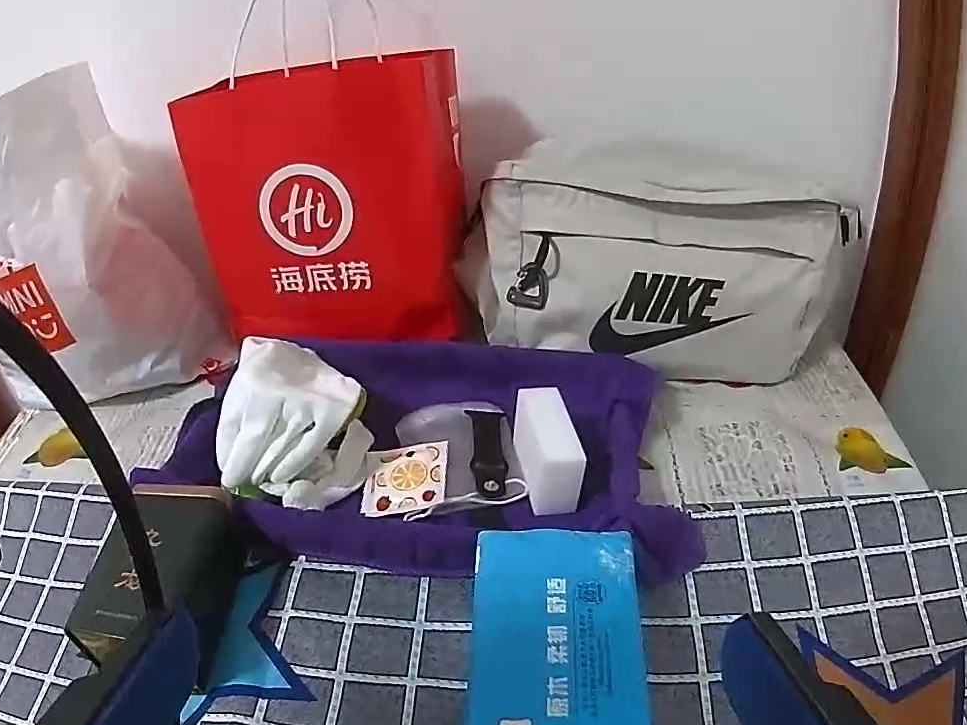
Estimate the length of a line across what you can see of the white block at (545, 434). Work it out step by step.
Real size ≈ 9.0 cm
Edges: (534, 388), (565, 513)
Size in pixels = √((565 − 534)² + (513 − 388)²) = 129 px
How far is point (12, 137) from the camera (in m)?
0.36
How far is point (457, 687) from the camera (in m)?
0.33
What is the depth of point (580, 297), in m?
0.49
